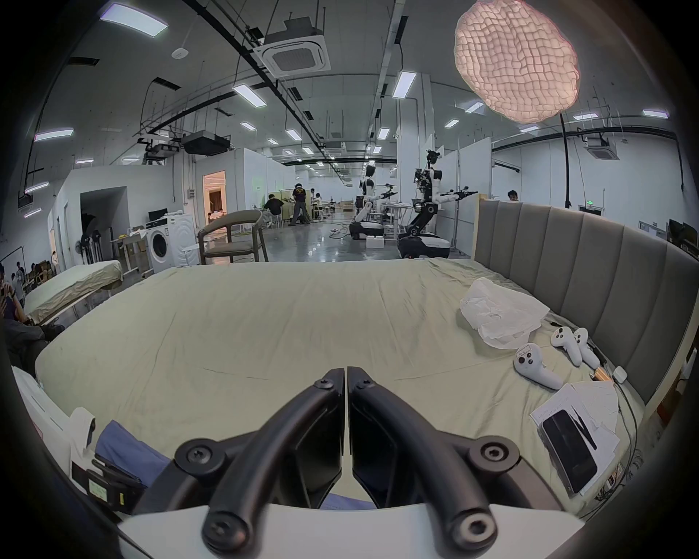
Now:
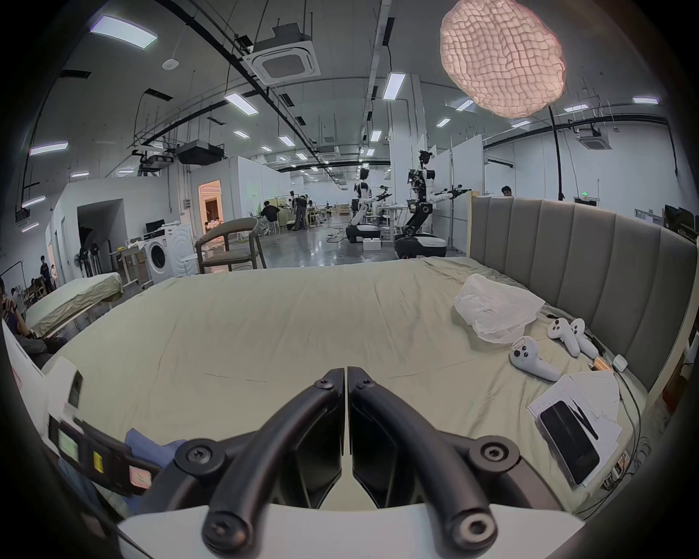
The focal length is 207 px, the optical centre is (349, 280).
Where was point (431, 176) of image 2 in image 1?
[438, 176]
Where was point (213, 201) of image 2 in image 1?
[217, 192]
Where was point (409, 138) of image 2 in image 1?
[417, 137]
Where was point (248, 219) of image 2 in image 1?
[251, 212]
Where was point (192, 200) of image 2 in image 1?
[196, 190]
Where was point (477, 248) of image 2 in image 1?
[482, 251]
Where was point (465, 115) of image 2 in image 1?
[473, 117]
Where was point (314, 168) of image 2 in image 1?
[319, 163]
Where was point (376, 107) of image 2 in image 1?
[385, 105]
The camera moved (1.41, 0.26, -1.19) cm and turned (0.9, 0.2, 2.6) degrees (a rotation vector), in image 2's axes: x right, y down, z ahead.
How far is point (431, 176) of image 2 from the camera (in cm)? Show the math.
In image 1: (438, 176)
Lens distortion: too large to triangulate
Estimated depth ≈ 220.0 cm
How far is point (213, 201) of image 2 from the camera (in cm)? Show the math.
In image 1: (217, 192)
Lens distortion: too large to triangulate
Estimated depth ≈ 645.2 cm
